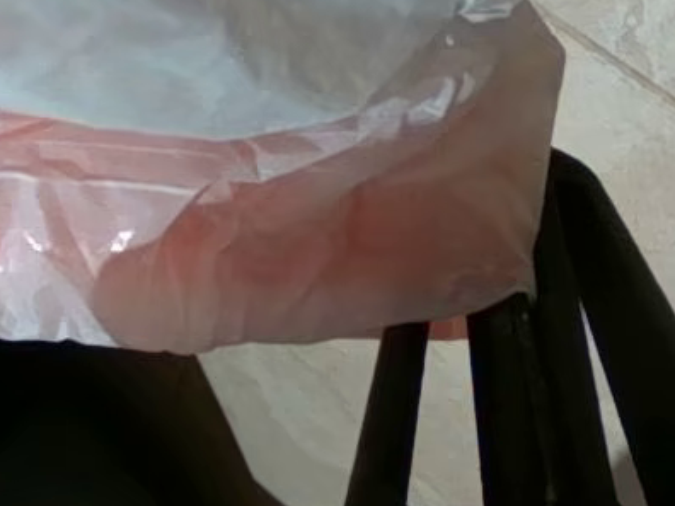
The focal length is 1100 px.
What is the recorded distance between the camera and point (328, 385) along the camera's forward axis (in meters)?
0.533

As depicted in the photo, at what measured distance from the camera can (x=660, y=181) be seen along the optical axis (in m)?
0.373

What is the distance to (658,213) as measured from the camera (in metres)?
0.381

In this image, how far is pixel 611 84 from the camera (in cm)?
36.3

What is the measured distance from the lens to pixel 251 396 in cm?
56.9

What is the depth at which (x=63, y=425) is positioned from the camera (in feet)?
1.877

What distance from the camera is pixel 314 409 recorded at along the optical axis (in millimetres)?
548

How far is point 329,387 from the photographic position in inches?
20.92
